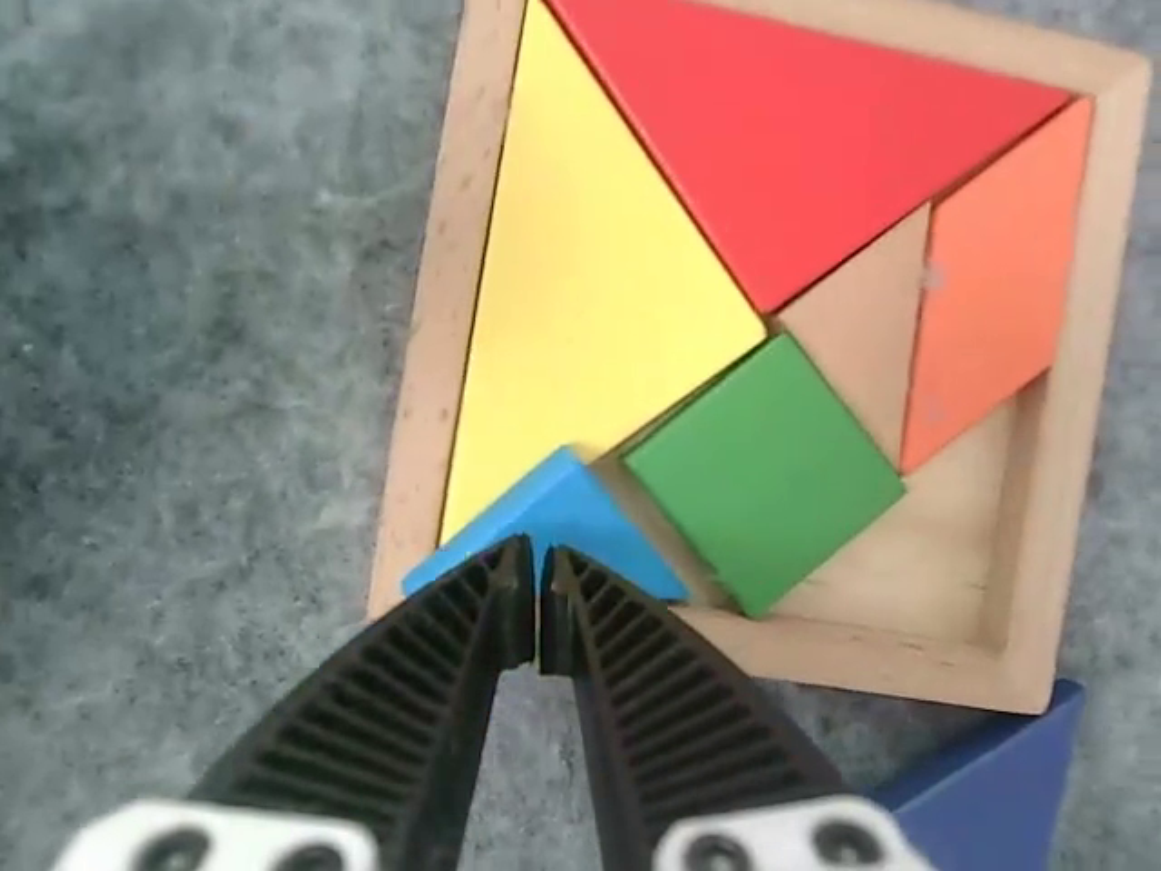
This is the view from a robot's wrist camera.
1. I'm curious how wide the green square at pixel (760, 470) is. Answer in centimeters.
About 3.6 centimeters across.
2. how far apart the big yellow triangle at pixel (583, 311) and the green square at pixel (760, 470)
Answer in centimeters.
The distance is about 4.2 centimeters.
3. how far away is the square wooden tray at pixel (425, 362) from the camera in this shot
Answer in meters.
Approximately 0.139 meters.
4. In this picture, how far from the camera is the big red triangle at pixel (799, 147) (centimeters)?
14.5 centimeters or so.
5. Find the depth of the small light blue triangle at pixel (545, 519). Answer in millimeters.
135 millimeters, roughly.
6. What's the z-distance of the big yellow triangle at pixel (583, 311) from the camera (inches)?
It's about 5.6 inches away.
